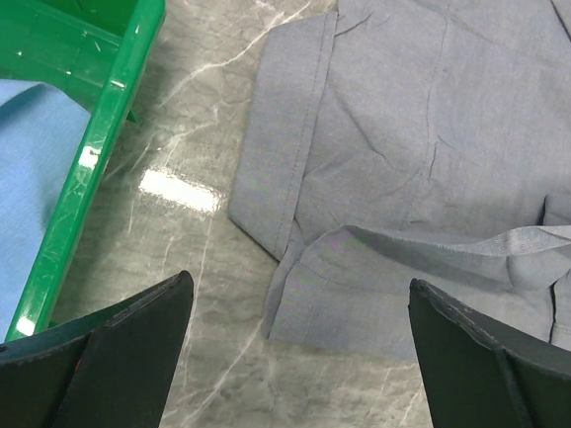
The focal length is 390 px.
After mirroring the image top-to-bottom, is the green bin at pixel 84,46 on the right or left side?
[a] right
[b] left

[b] left

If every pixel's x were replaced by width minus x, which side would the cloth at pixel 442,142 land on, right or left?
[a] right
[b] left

[b] left

